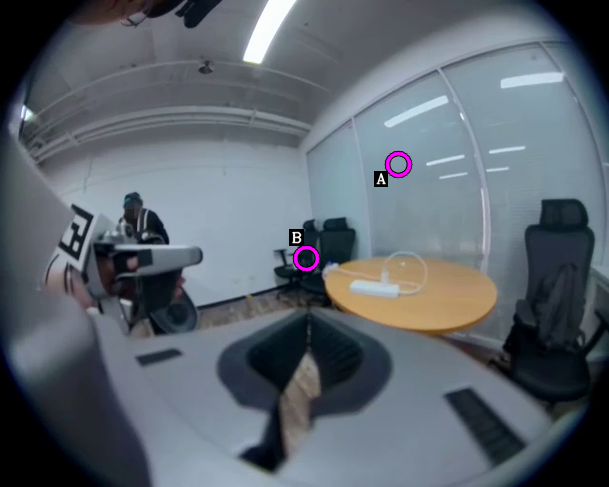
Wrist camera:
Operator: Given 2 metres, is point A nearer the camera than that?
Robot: Yes.
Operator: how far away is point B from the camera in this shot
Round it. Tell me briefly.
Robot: Roughly 2.2 metres.
